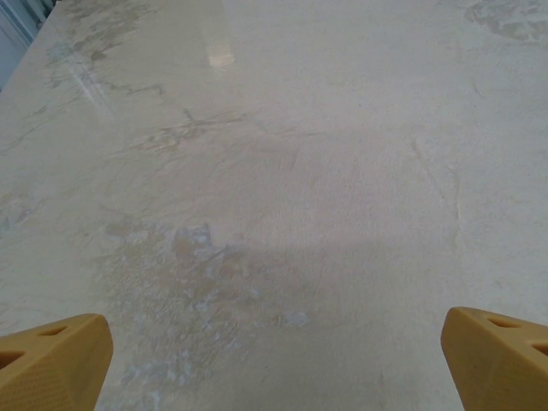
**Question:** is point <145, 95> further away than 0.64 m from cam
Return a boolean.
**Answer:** false

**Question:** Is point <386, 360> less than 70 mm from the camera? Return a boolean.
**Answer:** false

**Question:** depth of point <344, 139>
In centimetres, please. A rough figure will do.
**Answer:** 24 cm

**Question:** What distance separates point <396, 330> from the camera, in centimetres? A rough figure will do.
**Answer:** 17 cm

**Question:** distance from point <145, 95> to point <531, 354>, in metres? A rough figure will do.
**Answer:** 0.31 m

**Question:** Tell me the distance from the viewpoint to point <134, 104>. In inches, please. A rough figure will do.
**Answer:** 11 in

